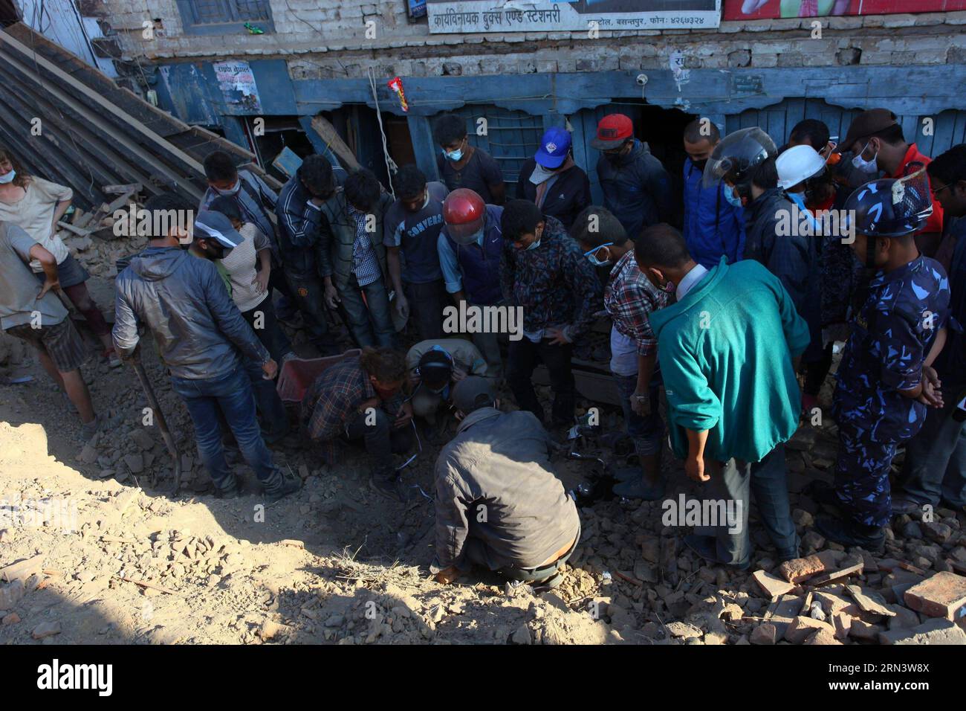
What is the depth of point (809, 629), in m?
3.035
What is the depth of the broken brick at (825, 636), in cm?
295.3
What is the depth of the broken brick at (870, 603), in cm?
314.8
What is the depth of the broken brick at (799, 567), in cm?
349.6
